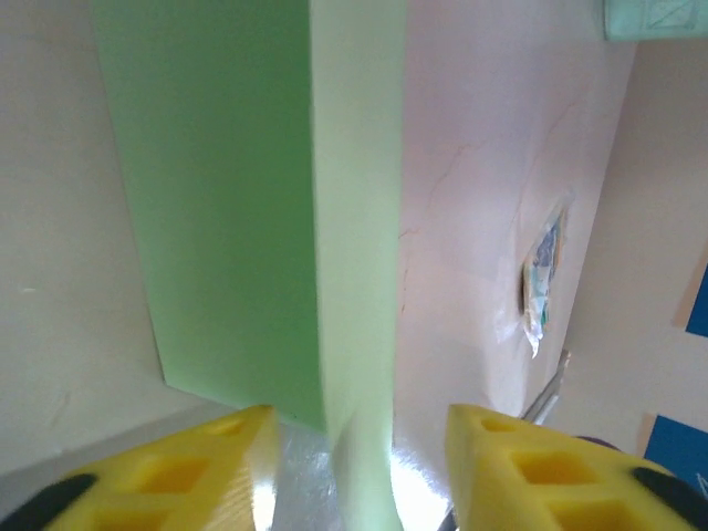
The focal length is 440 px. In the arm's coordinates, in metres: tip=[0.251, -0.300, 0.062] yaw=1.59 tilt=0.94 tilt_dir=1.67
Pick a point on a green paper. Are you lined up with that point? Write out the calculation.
Green paper: pixel (257, 107)
Where the gripper would land if lowered vertically: (227, 358)
Gap right in the image: about -0.011 m (measured parallel to the ground, though from here the point appears right of the landing spot)
Gap up in the image: about 0.065 m
Image right, in the arm's axes = (cos(yaw), sin(yaw)) = (cos(1.59), sin(1.59)) = (-0.019, 1.000)
Image up, in the arm's axes = (-sin(yaw), cos(yaw)) = (-1.000, -0.019)
Move = gap right * image right + gap up * image up = -0.011 * (-0.019, 1.000) + 0.065 * (-1.000, -0.019) = (-0.065, -0.012) m
New position = tip + move = (0.251, -0.300) + (-0.065, -0.012) = (0.186, -0.312) m
Length of the move = sqrt((-0.065)^2 + (-0.012)^2) = 0.066 m
Lined up (within 0.02 m)? 0.066 >= 0.02, so no
